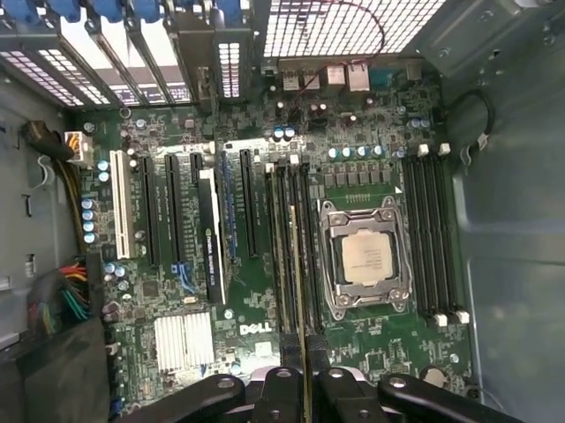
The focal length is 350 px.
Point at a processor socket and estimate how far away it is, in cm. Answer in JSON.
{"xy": [365, 266], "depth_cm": 29.9}
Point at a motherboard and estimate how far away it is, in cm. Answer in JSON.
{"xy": [256, 220], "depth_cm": 29.5}
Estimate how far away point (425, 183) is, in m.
0.31
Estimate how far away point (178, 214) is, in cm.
28.5
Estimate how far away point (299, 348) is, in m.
0.14
